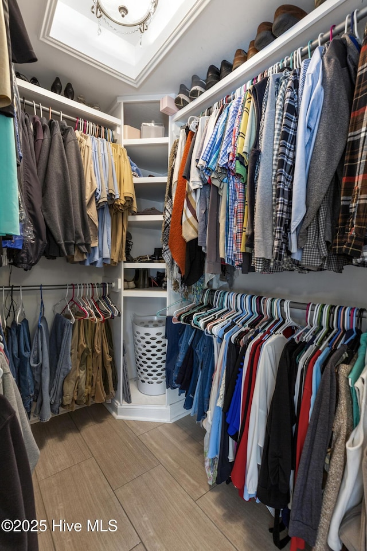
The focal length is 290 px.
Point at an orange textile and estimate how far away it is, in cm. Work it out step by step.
Pixel: (177, 214)
Edge pixels: (182, 273), (190, 131)
Apparent size = sqrt((190 - 182)^2 + (273 - 131)^2) = 142 px
Physical size: about 77.9 cm
Distance = focal length * physical size / apparent size = 290 * 77.9 / 142 = 159.1 cm
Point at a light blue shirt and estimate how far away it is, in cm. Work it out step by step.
Pixel: (305, 144)
Edge pixels: (293, 257), (319, 46)
Apparent size = sqrt((319 - 293)^2 + (257 - 46)^2) = 213 px
Physical size: about 75.6 cm
Distance = focal length * physical size / apparent size = 290 * 75.6 / 213 = 102.9 cm
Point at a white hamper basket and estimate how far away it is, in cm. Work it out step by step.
Pixel: (149, 354)
Edge pixels: (147, 316), (153, 395)
Apparent size = sqrt((153 - 147)^2 + (395 - 316)^2) = 79 px
Physical size: about 56.5 cm
Distance = focal length * physical size / apparent size = 290 * 56.5 / 79 = 207.4 cm
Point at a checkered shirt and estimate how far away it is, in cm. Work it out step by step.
Pixel: (287, 167)
Edge pixels: (278, 260), (295, 69)
Apparent size = sqrt((295 - 278)^2 + (260 - 69)^2) = 192 px
Physical size: about 70.8 cm
Distance = focal length * physical size / apparent size = 290 * 70.8 / 192 = 106.9 cm
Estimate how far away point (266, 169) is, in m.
1.116
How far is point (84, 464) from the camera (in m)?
1.595
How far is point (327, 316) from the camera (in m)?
1.244
